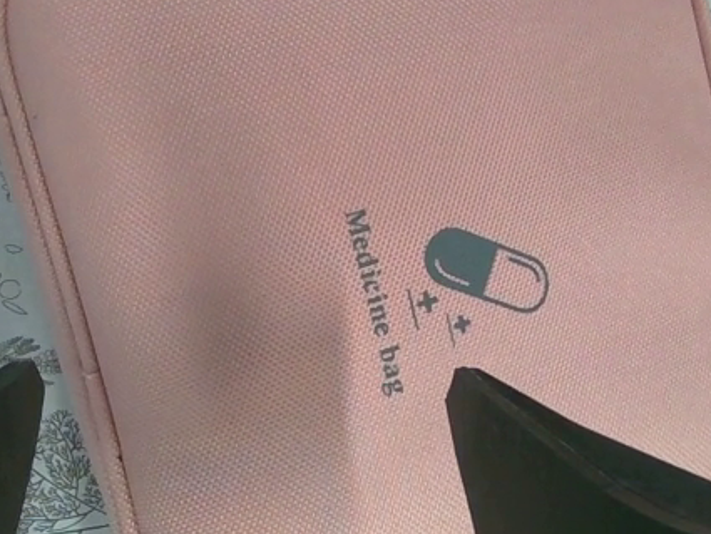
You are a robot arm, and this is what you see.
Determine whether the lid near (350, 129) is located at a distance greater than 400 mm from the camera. nope
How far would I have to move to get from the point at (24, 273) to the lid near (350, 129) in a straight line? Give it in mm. about 150 mm
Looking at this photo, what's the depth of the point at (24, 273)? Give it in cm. about 26.7 cm
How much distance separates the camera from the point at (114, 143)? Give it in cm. about 17.8 cm
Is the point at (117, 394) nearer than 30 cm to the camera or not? yep
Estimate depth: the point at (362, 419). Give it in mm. about 196 mm
